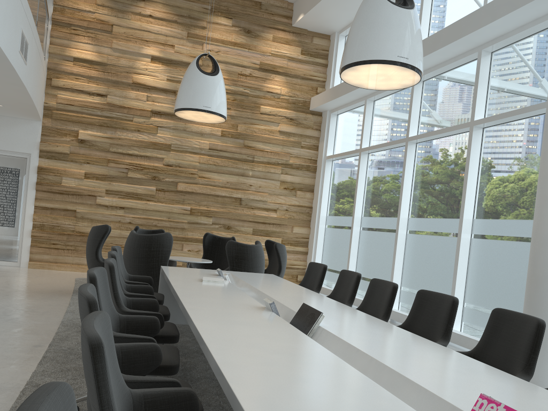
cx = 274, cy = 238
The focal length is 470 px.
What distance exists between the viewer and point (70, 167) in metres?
10.1

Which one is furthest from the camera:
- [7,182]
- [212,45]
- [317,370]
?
[212,45]

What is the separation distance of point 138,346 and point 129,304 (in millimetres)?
1491

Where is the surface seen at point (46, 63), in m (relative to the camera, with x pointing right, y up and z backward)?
(-4.75, 3.65, -9.93)

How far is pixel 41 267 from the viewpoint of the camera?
1003 centimetres

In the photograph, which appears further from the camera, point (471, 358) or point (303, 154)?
point (303, 154)

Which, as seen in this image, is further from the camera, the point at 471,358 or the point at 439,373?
the point at 471,358

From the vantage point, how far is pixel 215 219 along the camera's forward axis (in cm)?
1096

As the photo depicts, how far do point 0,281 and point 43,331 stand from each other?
140 inches

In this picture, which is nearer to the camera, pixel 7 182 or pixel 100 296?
pixel 100 296

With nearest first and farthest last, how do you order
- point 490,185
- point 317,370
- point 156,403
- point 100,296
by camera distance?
point 156,403 < point 317,370 < point 100,296 < point 490,185

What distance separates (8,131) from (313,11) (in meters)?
6.93

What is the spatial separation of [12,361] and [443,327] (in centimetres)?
358

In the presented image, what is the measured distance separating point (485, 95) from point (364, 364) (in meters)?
5.74

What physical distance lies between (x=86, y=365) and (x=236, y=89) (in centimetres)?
1019

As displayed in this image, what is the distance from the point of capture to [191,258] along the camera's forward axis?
8.12 m

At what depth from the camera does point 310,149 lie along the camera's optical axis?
11.5 m

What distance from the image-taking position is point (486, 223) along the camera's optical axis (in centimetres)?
662

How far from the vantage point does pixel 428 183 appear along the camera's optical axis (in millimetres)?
7939

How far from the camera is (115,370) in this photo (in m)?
1.81

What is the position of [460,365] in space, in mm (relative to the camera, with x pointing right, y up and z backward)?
(983, -669, -2502)

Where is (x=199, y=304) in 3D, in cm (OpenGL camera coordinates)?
(-55, -49, -353)

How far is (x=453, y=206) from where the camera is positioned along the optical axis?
730 cm
